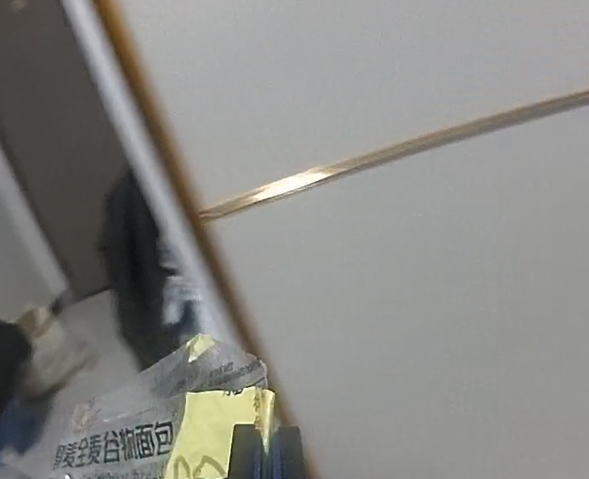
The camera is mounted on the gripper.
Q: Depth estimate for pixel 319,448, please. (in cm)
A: 47.5
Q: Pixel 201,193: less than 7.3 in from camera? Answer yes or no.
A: no
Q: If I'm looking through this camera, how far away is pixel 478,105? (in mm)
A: 383
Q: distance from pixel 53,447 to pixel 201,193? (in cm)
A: 137.8
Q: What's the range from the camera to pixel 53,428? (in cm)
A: 150.3
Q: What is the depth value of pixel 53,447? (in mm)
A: 1396
